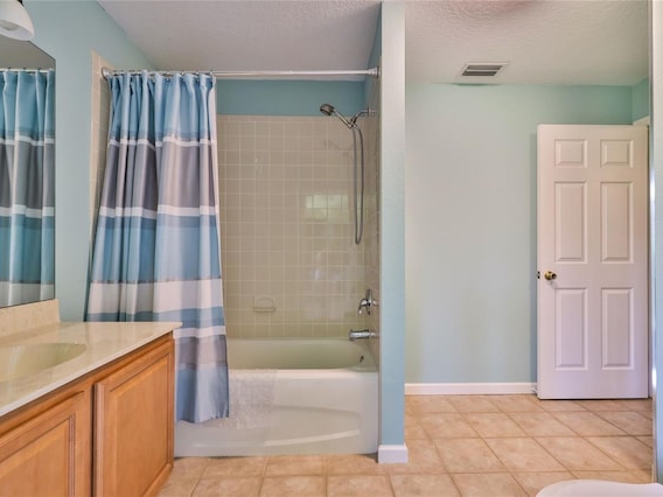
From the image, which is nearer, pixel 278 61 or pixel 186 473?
pixel 186 473

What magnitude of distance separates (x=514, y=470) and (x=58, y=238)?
2.46 m

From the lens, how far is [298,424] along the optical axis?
198 cm

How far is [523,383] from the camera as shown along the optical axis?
282 cm

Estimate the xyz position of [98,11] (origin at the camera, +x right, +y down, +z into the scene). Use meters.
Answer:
(-1.23, -1.25, 1.95)

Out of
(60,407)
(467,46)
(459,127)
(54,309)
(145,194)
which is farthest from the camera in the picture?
(459,127)

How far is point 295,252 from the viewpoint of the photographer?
9.32 feet

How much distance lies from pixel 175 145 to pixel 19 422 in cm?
145

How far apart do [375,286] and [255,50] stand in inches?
68.4

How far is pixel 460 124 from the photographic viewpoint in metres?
2.81

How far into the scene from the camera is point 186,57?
2.53 m

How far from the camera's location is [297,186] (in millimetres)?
2836

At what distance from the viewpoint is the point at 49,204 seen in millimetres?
1645

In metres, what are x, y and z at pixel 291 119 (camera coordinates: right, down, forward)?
(-0.31, -0.99, 2.83)

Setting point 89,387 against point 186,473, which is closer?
point 89,387

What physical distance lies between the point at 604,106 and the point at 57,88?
141 inches

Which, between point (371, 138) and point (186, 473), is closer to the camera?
point (186, 473)

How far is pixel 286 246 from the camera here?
112 inches

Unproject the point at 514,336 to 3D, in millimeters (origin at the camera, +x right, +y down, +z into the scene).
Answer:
(1427, 688, 2828)

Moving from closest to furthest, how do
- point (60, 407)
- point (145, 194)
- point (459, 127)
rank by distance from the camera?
point (60, 407) < point (145, 194) < point (459, 127)

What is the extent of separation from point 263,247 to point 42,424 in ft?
6.43

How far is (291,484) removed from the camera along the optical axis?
5.67 ft

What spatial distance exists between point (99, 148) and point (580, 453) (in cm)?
307
